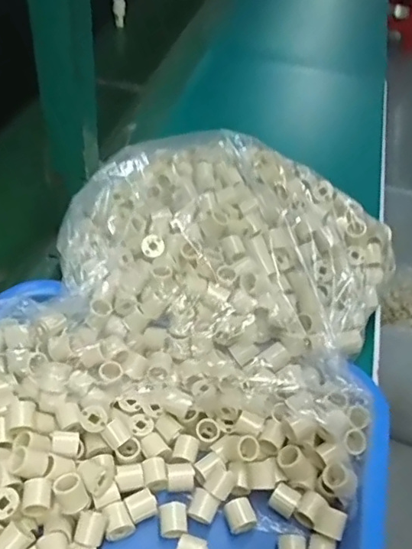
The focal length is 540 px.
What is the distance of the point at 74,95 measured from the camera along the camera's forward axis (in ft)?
1.57

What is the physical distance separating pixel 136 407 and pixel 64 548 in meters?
0.12

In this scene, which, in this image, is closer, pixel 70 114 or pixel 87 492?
pixel 87 492

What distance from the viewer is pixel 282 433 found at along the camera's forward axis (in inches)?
15.56

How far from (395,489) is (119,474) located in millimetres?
1844

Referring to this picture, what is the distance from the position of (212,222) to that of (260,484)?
0.752 ft

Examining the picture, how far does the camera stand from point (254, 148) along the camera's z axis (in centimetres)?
58.0

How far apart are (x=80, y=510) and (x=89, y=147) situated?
32.1cm

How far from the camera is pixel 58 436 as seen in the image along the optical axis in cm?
37.0

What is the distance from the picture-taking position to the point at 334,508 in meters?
0.37

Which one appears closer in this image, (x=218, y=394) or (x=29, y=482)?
(x=29, y=482)

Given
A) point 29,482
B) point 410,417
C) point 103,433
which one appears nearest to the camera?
point 29,482

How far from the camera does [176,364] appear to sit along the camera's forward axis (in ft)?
1.47

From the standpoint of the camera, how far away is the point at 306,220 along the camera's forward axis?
48.5 centimetres

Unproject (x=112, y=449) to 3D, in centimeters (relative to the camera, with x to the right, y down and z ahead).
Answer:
(-6.9, 12.9, 39.1)

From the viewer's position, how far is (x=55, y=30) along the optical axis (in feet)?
1.47

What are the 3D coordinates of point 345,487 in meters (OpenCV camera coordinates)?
(0.099, 0.151, 0.374)

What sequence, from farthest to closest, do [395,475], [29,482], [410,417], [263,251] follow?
1. [395,475]
2. [410,417]
3. [263,251]
4. [29,482]

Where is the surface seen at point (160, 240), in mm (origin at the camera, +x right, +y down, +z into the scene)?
(-40, -29, 478)

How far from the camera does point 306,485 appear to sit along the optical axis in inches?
15.37

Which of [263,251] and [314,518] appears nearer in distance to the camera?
[314,518]

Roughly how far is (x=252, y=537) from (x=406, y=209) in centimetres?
121.2

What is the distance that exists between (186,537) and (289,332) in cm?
17.4
